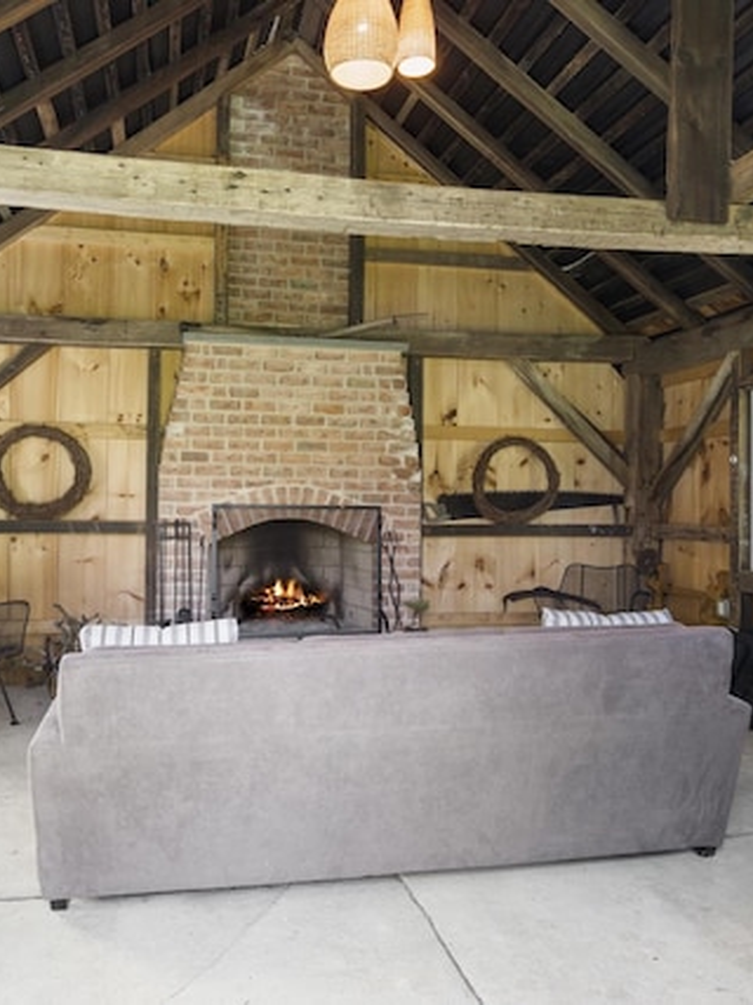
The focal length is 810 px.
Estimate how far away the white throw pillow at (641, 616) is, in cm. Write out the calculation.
Edge pixels: (608, 620), (673, 615)
Real span ≈ 28.7 cm
Apparent span = sqrt((673 - 608)^2 + (620 - 615)^2) = 65 px
Depth = focal length * real span / apparent span = 810 * 28.7 / 65 = 357.6 cm
